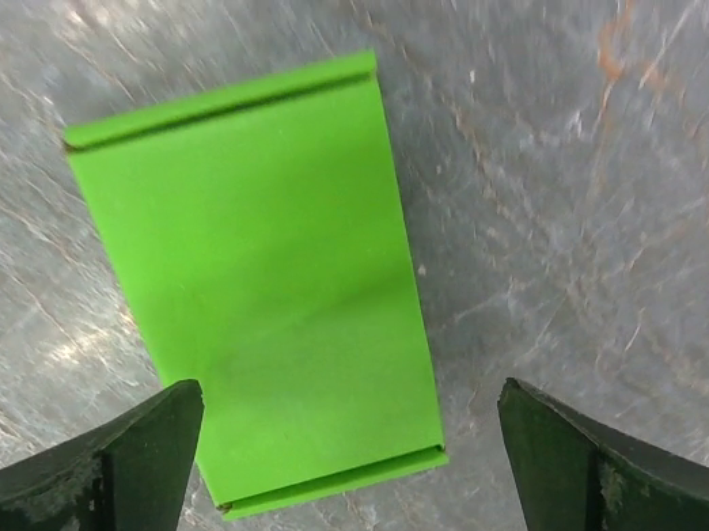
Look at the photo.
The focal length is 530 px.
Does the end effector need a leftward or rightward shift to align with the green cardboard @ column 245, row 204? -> Left
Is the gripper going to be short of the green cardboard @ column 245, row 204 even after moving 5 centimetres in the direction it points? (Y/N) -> N
